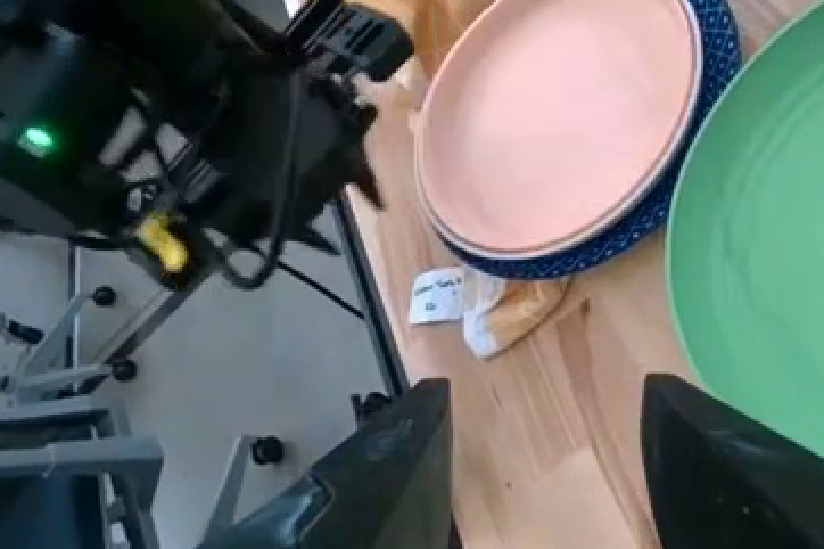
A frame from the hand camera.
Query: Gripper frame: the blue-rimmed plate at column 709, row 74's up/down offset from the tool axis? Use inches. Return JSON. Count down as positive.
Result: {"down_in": -0.8}
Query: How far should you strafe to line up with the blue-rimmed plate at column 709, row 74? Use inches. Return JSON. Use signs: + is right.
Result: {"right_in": 4.1}
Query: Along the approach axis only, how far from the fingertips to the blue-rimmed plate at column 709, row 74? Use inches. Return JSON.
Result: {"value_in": 11.8}
